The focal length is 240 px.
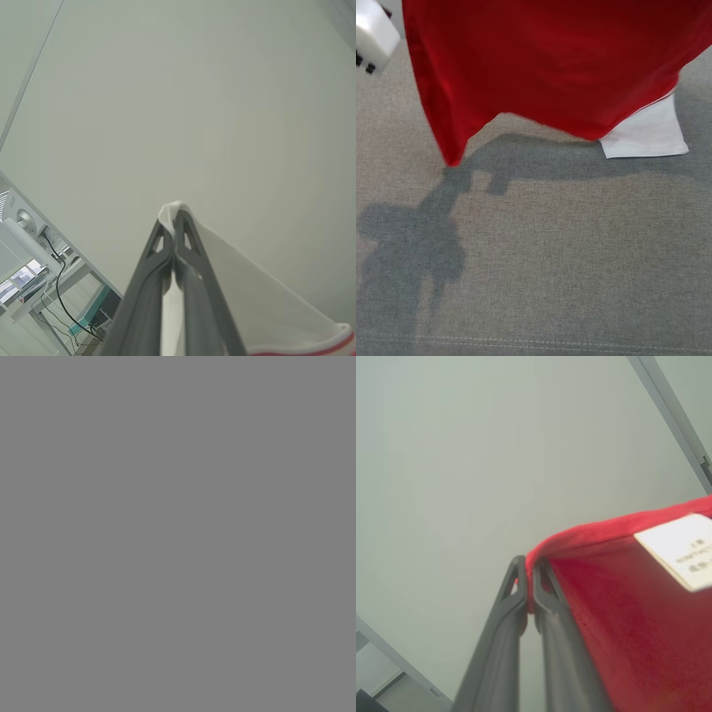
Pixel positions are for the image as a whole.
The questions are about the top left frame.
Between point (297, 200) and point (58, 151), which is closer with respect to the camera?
point (297, 200)

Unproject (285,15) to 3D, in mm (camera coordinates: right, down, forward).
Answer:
(197, -298, 446)

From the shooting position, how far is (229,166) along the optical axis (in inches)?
22.68

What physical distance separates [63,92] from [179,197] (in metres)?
0.426

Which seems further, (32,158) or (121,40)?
(32,158)

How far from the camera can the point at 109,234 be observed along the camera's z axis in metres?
0.776

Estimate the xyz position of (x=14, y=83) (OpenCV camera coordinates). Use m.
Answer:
(-0.463, -0.269, 0.677)

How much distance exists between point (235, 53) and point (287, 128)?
0.610ft

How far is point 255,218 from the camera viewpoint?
595 millimetres

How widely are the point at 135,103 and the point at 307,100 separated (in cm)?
37.6

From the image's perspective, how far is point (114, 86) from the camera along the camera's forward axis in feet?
1.989

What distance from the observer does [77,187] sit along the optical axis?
0.756 meters

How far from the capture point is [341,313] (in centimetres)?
60.1

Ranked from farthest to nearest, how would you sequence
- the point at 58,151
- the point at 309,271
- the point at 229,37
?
1. the point at 58,151
2. the point at 309,271
3. the point at 229,37

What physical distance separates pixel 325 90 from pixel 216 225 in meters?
0.381

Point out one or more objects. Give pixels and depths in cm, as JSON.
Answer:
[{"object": "plain pale wall", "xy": [202, 98], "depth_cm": 54.7}]

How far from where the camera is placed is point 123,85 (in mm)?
598

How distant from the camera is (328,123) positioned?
18.97 inches
